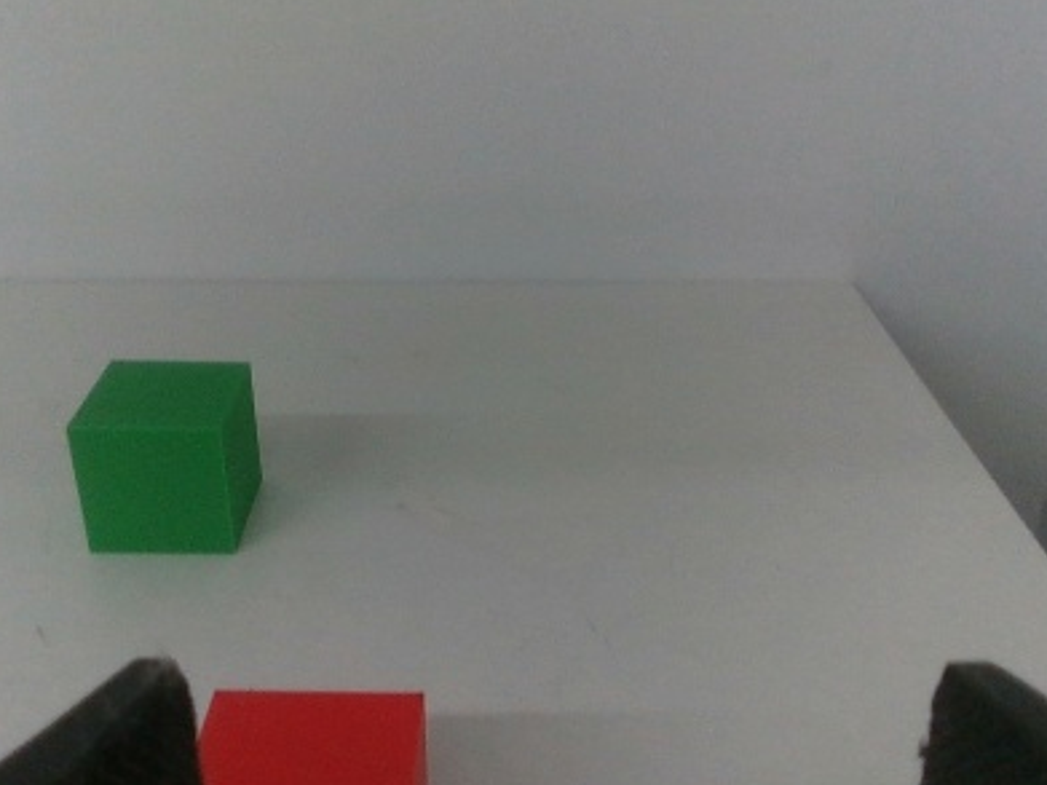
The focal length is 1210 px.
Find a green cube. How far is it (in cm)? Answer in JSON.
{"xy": [164, 421], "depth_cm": 39.8}
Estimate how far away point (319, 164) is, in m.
0.608
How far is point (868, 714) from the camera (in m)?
0.346
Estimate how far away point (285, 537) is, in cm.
42.9
